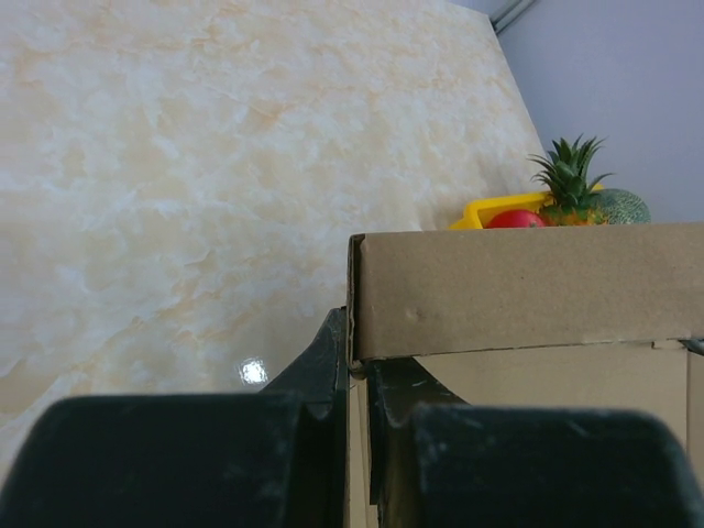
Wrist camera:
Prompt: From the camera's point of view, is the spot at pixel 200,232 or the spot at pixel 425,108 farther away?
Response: the spot at pixel 425,108

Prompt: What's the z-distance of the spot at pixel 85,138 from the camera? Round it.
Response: 33 cm

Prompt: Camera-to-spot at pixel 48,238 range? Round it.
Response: 30 cm

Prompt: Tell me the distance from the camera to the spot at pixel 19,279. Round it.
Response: 28 cm

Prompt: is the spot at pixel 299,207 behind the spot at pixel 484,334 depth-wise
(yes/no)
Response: yes

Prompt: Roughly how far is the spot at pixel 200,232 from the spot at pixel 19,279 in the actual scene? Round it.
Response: 13 cm

